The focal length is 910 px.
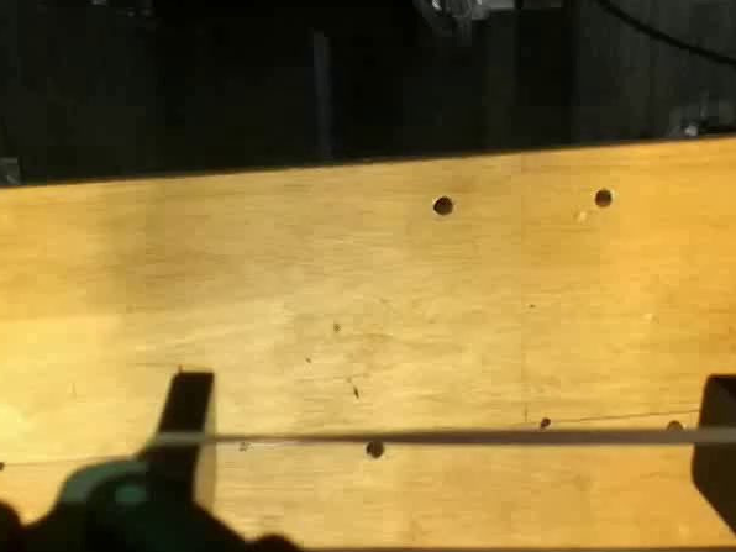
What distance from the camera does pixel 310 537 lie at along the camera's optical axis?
1.602ft

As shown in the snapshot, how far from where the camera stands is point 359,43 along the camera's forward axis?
115.6cm

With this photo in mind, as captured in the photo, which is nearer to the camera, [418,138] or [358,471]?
[358,471]

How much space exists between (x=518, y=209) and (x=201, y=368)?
18.1cm

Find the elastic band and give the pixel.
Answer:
(456, 436)

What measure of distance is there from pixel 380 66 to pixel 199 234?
2.498 feet

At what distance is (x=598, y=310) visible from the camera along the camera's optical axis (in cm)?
48.1

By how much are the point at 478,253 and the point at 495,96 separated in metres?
0.764

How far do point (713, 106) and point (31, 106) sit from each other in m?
0.882

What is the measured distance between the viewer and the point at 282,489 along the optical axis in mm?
480

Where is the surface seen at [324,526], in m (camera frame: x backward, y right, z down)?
(-0.485, -0.024, 0.134)

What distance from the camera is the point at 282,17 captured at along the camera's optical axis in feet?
3.730

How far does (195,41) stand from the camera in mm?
1133

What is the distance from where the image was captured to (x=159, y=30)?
112.5 cm

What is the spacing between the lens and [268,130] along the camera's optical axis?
1169 millimetres

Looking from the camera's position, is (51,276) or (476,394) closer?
(51,276)

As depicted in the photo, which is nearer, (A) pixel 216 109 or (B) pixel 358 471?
(B) pixel 358 471

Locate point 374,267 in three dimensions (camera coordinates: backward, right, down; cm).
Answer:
(-46.5, 0.3, -0.4)
